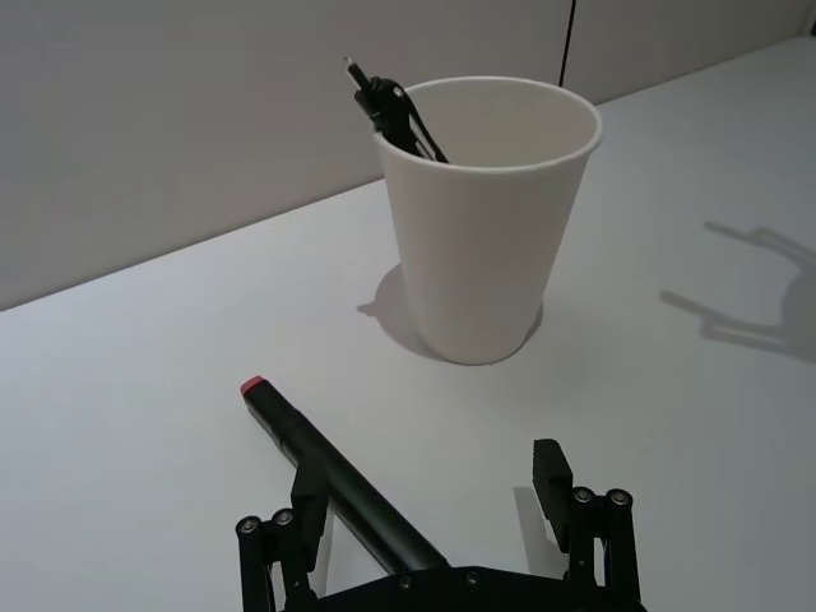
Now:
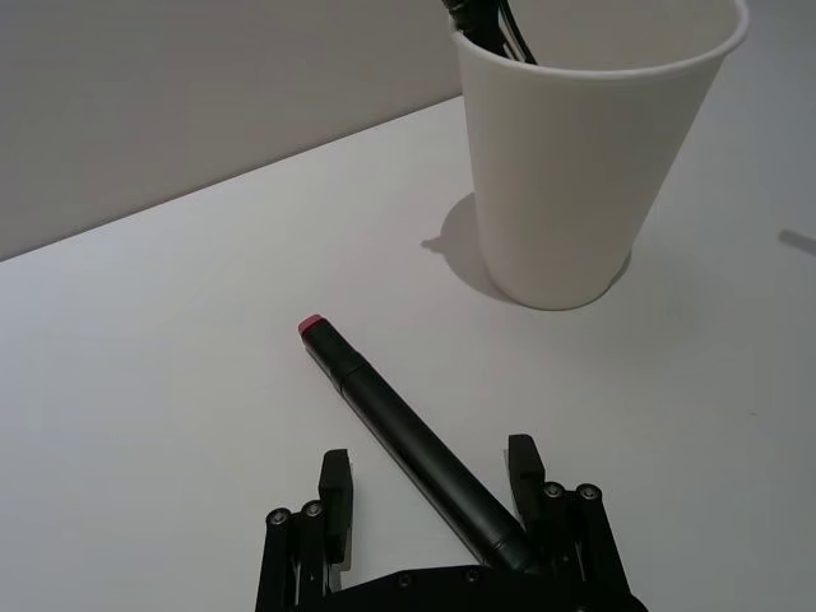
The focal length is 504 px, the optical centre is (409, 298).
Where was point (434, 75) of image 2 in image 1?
[368, 158]
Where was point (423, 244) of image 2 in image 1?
[359, 308]
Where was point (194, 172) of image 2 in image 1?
[141, 245]
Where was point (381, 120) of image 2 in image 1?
[321, 197]
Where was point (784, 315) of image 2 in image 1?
[668, 363]
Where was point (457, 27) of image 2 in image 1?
[376, 129]
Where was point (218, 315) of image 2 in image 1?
[163, 379]
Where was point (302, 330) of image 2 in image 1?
[244, 391]
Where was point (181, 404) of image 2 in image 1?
[124, 467]
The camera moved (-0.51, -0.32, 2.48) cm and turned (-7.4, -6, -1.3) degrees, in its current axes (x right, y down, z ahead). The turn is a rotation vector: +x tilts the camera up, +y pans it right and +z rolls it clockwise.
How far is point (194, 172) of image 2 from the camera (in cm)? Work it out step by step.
In image 1: (141, 245)
Lens distortion: small
With the camera's turn undone = (141, 245) rotated by (7.4, 6, 1.3) degrees = (202, 177)
Disparity in x = 202 − 194 = 8 px, too small to triangulate
Depth by eye ≈ 30.3 cm
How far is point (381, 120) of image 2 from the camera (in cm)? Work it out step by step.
In image 1: (321, 197)
Lens distortion: small
With the camera's turn undone = (321, 197) rotated by (7.4, 6, 1.3) degrees = (376, 127)
Disparity in y = 127 − 120 = 7 px, too small to triangulate
Depth by eye ≈ 34.3 cm
